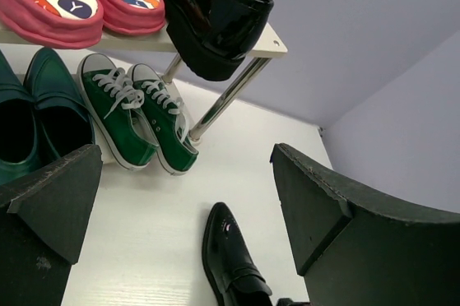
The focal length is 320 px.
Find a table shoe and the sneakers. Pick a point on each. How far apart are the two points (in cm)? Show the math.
Table shoe: at (234, 262), depth ≈ 56.5 cm
Sneakers: at (139, 118), depth ≈ 59.7 cm
Gap across the image ≈ 30.7 cm
Depth gap = 59.7 − 56.5 = 3.2 cm
Total distance = √(gap across the image² + depth gap²) = √(30.7² + 3.2²) = 30.9 cm
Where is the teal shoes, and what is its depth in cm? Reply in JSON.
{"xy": [3, 114], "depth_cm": 43.3}
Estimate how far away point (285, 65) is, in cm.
88.7
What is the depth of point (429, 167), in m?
0.82
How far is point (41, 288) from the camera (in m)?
0.09
